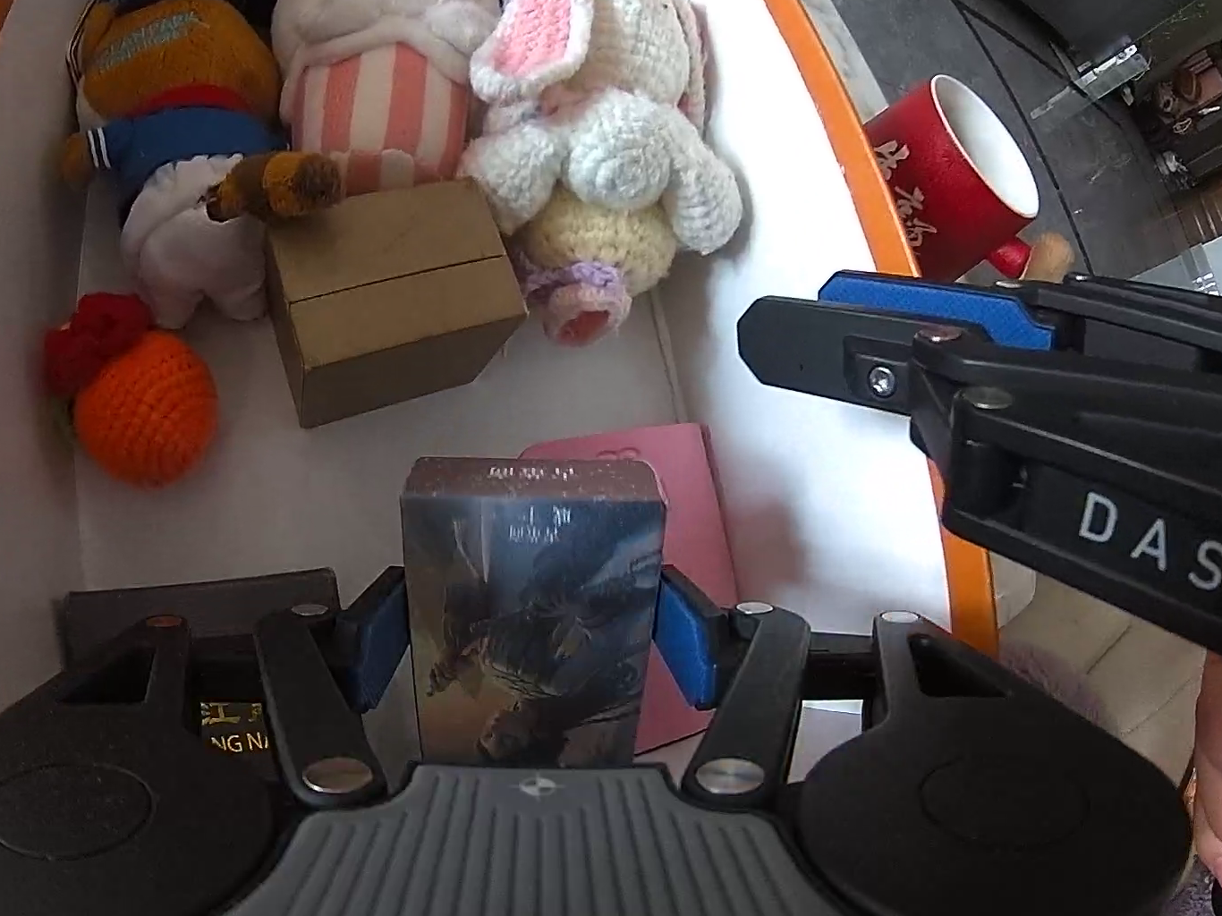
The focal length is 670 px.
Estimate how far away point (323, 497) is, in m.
0.193
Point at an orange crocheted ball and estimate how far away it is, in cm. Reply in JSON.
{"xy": [146, 406], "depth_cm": 14.6}
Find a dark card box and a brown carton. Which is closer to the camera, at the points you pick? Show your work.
Dark card box: pixel (530, 603), depth ≈ 12.4 cm
Brown carton: pixel (392, 299), depth ≈ 15.4 cm
Compare the depths: 12.4 < 15.4
Closer: dark card box
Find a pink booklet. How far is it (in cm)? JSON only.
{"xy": [683, 469], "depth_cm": 21.5}
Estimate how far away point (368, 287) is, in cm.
15.2
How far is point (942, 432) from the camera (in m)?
0.080
